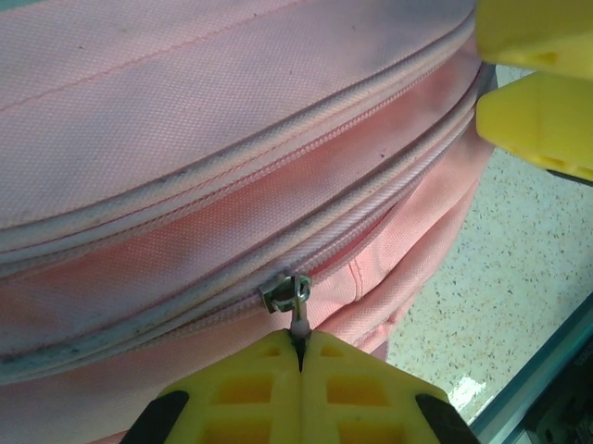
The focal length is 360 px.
Looking through the camera, the spot at pixel column 543, row 224 is about 312 millimeters away.
In this image, the depth of the spot at pixel column 136, row 88 is roughly 81 millimeters.
Between the spot at pixel column 403, row 234 and the spot at pixel column 543, row 224, the distance is 251 millimeters.
Of the spot at pixel column 366, row 234 and the spot at pixel column 208, row 213, the one with the larger depth is the spot at pixel column 366, row 234.
The range from the camera to the spot at pixel column 24, row 333 is 76 millimeters.
Seen from the camera, the spot at pixel column 403, row 234 lies at a depth of 134 millimeters.
The image puts the spot at pixel column 227, row 395 at a depth of 69 millimeters.
